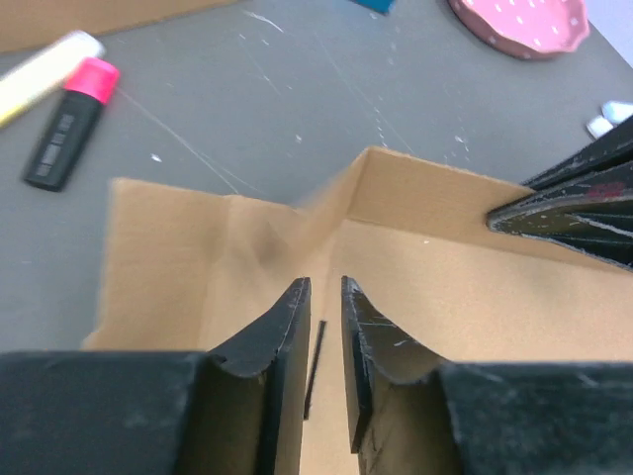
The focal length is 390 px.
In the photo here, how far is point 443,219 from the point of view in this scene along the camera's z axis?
197mm

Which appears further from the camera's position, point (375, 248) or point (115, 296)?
point (375, 248)

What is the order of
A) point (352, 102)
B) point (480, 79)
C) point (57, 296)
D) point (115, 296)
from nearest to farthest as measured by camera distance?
point (115, 296), point (57, 296), point (352, 102), point (480, 79)

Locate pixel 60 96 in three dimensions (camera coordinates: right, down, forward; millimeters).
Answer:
(-192, -105, 282)

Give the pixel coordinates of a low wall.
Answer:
(435, 197)

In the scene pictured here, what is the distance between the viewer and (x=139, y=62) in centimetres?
31.2

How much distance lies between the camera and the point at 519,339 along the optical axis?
0.223 m

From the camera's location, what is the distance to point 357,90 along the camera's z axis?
0.362m

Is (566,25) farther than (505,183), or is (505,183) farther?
(566,25)

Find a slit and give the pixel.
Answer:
[315, 362]

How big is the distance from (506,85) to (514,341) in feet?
1.033

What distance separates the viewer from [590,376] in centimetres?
3.3

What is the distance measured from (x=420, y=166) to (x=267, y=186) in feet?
0.520

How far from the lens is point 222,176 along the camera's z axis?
0.965 feet

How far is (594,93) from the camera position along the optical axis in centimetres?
45.7

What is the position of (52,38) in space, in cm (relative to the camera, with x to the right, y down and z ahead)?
(-20.6, -15.3, 29.2)

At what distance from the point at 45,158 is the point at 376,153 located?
0.224 meters

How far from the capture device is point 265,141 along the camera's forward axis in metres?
0.315

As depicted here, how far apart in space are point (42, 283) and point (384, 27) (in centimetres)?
38.5
